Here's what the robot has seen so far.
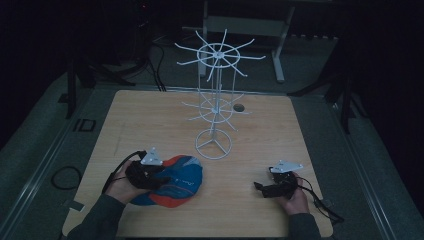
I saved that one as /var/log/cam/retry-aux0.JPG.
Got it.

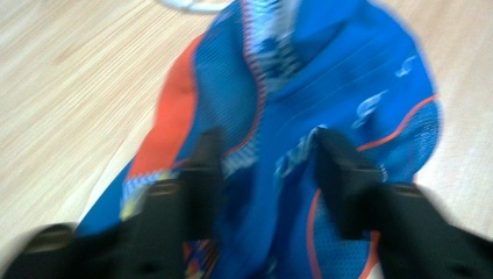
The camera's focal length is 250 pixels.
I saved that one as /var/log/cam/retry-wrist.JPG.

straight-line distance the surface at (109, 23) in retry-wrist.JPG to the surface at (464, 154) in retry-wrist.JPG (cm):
29.6
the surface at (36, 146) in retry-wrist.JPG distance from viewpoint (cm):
17.6
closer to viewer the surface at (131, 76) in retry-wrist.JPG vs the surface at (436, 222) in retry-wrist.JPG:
surface at (436, 222) in retry-wrist.JPG
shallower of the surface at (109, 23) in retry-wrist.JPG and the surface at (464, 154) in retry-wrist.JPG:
surface at (464, 154) in retry-wrist.JPG
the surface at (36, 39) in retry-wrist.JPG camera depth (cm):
21.0
